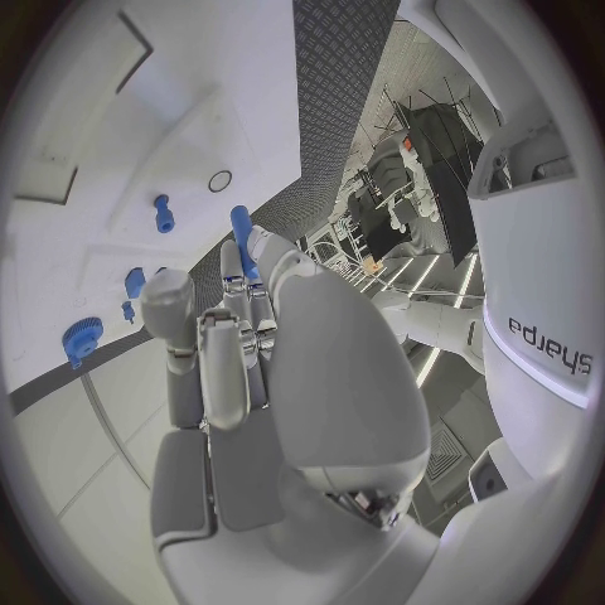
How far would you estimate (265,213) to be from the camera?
0.261 metres

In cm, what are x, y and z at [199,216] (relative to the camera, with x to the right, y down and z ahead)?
(-9.9, -7.0, 14.7)

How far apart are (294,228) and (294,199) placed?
0.163 metres

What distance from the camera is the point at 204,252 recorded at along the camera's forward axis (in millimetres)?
223

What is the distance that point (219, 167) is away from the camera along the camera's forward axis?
11.3 centimetres

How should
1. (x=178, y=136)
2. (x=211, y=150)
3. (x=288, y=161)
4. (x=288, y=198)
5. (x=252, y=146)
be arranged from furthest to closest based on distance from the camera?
1. (x=288, y=198)
2. (x=288, y=161)
3. (x=252, y=146)
4. (x=211, y=150)
5. (x=178, y=136)

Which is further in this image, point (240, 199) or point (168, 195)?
point (240, 199)

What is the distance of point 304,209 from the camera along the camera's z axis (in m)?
0.361

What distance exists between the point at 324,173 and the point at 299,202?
0.071 metres

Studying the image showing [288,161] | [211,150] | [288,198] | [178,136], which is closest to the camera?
[178,136]

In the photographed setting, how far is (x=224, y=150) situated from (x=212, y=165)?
0.045 ft

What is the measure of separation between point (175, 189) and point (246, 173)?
0.070 metres

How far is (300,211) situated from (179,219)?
0.269 m

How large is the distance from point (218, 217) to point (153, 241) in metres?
0.077

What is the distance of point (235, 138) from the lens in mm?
99

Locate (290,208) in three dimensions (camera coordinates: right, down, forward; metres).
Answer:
(-0.013, -0.143, 0.305)

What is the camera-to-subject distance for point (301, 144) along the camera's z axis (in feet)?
0.512

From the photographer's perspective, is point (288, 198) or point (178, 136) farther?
point (288, 198)

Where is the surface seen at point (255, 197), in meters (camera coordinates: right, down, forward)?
(-0.052, -0.104, 0.190)

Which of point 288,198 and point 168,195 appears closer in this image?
point 168,195

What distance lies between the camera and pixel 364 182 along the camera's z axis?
5.771ft

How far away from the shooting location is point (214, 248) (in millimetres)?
244

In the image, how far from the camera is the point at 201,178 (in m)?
0.108
